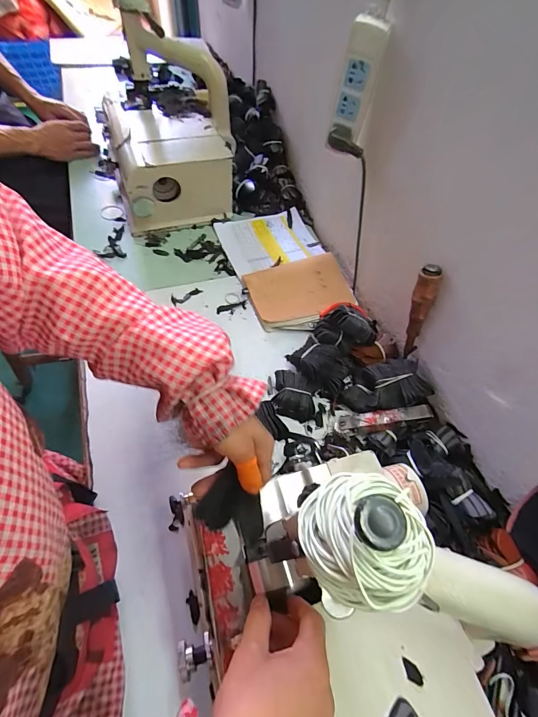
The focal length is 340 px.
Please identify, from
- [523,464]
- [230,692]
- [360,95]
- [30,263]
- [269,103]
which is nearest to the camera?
[230,692]

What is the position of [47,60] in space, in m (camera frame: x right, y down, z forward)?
(-1.316, -1.772, 2.021)

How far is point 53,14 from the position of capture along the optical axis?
1837 millimetres

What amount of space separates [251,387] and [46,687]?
0.947 feet

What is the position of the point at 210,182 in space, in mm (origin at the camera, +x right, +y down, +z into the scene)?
(-128, -381, 736)

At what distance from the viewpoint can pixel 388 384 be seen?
0.550 metres

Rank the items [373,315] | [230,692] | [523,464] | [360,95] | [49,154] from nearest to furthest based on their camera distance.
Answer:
1. [230,692]
2. [523,464]
3. [360,95]
4. [373,315]
5. [49,154]

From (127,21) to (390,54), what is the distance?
1.726 feet

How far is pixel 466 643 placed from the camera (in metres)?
0.311

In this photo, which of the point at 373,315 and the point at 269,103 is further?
the point at 269,103

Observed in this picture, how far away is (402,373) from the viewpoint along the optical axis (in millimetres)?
551

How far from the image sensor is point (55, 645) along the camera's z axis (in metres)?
0.275

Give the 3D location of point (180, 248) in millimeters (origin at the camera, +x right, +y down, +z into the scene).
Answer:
(-195, -243, 752)

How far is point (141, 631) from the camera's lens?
0.421 metres

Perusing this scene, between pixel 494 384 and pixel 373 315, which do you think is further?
pixel 373 315

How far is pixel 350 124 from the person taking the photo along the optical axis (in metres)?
0.565

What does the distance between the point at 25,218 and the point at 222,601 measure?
38.8 cm

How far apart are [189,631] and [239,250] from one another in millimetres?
676

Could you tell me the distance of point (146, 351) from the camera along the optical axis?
0.301m

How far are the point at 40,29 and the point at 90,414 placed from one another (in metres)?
2.574

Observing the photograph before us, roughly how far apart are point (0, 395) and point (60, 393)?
53.33 inches

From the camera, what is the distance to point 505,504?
470mm

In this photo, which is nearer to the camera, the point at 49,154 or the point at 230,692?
the point at 230,692
